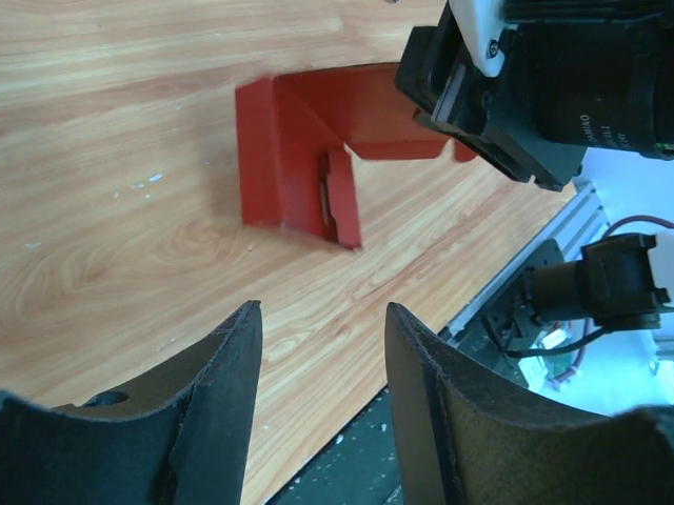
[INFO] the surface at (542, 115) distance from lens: 6.4 inches
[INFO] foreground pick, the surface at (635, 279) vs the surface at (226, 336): the surface at (226, 336)
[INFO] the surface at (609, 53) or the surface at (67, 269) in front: the surface at (609, 53)
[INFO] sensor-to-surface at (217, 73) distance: 12.7 inches
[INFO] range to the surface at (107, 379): 9.4 inches
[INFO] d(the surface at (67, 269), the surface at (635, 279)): 17.4 inches
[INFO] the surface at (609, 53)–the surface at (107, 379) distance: 10.3 inches
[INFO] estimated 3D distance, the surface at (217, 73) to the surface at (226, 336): 10.6 inches
